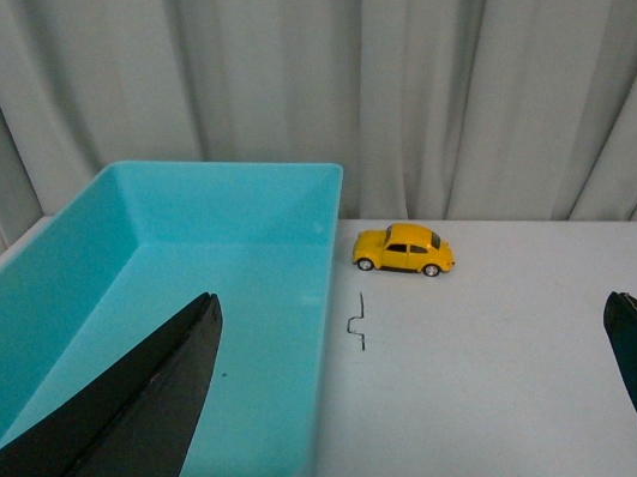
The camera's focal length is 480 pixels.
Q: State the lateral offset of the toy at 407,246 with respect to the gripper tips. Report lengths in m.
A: right: 0.037 m
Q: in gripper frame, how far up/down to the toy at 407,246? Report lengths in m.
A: down: 0.219 m
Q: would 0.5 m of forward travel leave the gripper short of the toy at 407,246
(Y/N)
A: N
